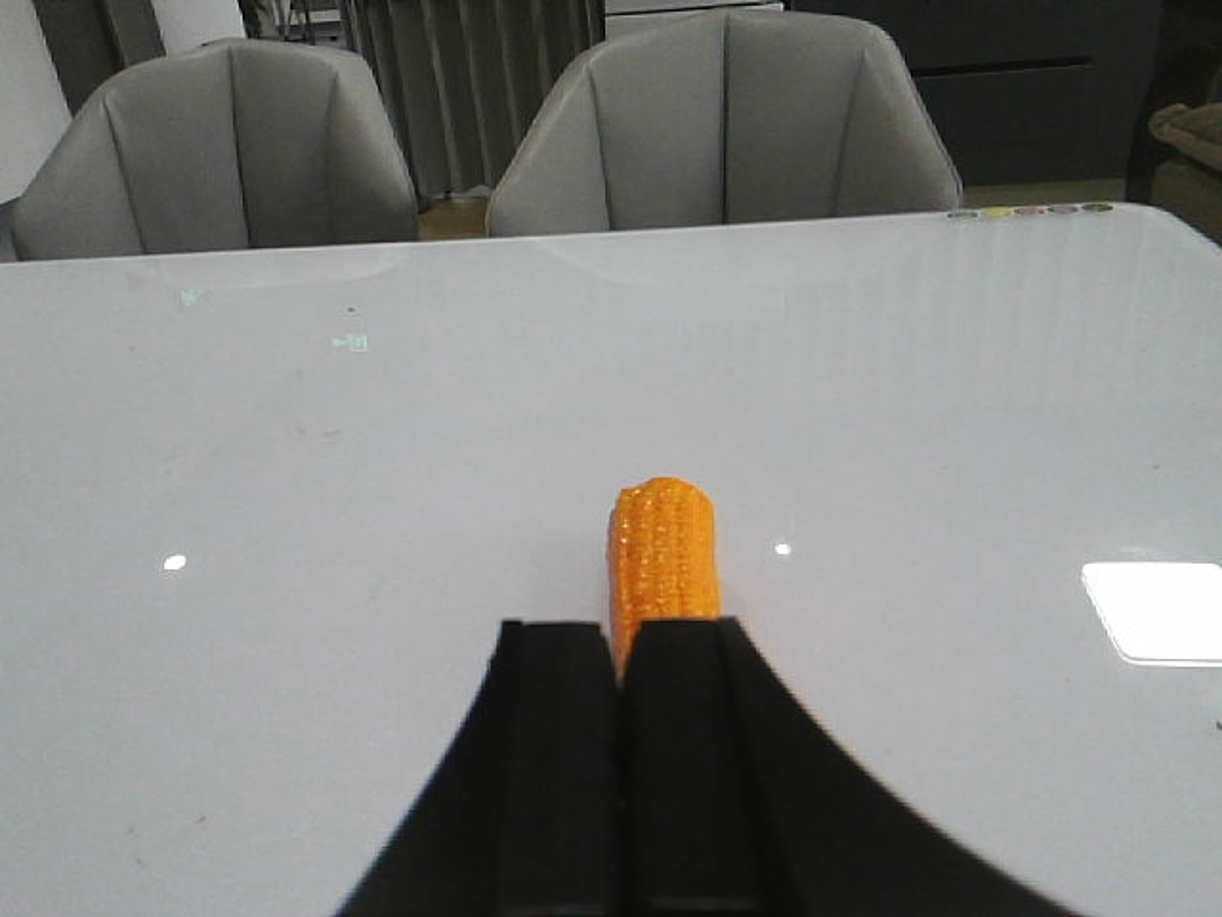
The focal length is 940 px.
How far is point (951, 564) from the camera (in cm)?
41.1
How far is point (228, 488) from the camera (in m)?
0.52
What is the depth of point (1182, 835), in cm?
28.7
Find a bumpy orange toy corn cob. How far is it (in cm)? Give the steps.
Position in the image: (659, 539)
Edges: (610, 578), (715, 573)
Size in the image = √((715 - 610)² + (578 - 573)²) = 105 px
Actual size ≈ 4.1 cm
Distance from the camera = focal length · actual size / size in the image = 940 · 4.1 / 105 = 36.7 cm
